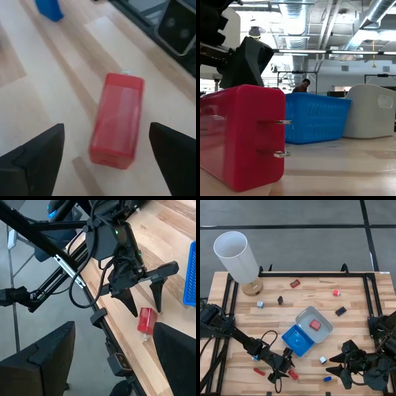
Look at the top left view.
<question>Depth estimate for the red plug-shaped block at [117, 121], please. Answer in centimetres. Roughly is fine.</question>
<answer>11</answer>
